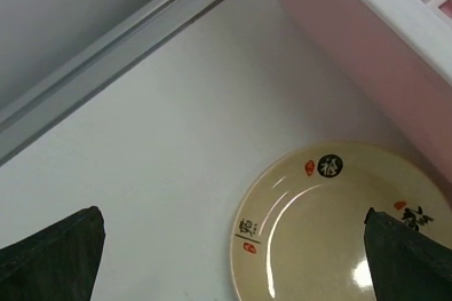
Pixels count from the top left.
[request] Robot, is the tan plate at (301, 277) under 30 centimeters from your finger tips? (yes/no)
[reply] Yes.
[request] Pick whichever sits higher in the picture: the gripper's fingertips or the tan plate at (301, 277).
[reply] The gripper's fingertips.
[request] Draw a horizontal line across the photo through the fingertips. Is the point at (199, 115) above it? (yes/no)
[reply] Yes.
